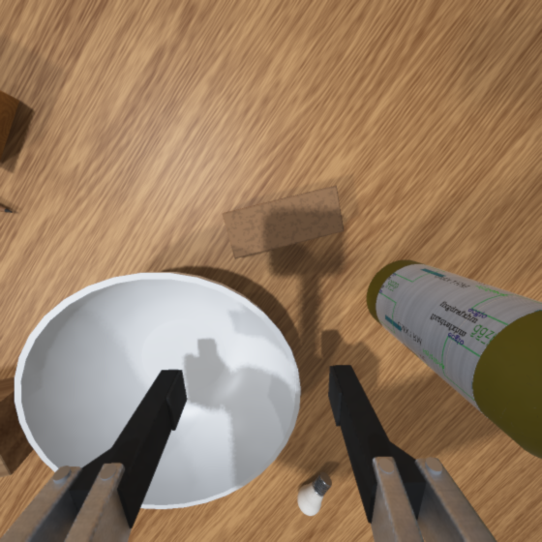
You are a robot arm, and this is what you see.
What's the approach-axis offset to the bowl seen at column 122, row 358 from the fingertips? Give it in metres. About 0.040 metres along the axis.
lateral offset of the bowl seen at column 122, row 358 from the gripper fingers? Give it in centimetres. 9.4 centimetres to the left.
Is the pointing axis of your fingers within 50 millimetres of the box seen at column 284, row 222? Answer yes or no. No
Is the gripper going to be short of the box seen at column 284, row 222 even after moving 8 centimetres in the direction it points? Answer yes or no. No
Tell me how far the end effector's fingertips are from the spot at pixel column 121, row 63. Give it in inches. Roughly 7.4 inches.
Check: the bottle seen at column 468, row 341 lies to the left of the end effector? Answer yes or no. No
